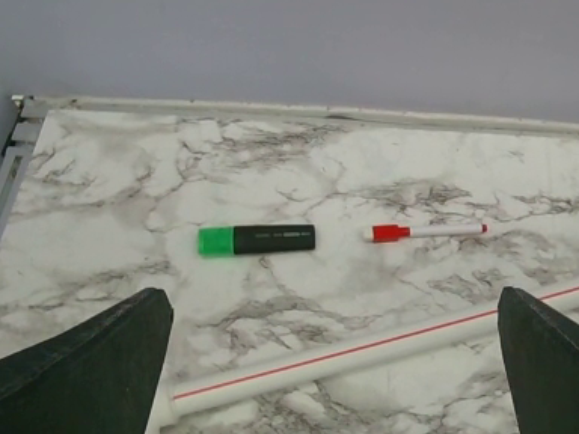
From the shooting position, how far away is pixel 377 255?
1.745 feet

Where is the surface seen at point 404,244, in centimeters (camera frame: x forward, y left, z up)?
(53.4, -10.6, -2.6)

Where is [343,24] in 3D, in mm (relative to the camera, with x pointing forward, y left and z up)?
(514, -47, 167)

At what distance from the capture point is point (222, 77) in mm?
603

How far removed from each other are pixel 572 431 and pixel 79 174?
578mm

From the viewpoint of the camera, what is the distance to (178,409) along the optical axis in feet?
1.541

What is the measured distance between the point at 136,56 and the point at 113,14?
0.055 m

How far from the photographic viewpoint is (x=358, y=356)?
0.479 m

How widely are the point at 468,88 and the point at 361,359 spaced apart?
281 mm

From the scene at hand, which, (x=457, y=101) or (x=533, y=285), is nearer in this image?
(x=533, y=285)

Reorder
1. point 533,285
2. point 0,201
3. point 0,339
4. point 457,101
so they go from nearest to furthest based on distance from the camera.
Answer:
point 533,285 < point 0,339 < point 457,101 < point 0,201

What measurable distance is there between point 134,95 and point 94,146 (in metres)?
0.072

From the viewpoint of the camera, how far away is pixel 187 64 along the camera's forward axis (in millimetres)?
593

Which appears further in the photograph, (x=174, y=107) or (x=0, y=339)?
(x=174, y=107)

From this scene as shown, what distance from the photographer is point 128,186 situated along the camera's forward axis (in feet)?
1.950

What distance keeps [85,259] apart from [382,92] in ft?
1.062

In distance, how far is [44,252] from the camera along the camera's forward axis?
1.874 ft

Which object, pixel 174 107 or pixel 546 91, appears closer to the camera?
pixel 546 91

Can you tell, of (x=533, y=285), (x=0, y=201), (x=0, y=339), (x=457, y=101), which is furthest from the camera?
(x=0, y=201)

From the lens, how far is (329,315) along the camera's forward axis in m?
0.511

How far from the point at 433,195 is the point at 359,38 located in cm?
16.0

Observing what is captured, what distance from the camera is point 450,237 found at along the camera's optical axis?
0.532 m

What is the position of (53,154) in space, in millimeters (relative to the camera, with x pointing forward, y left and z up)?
(621, 234, 62)
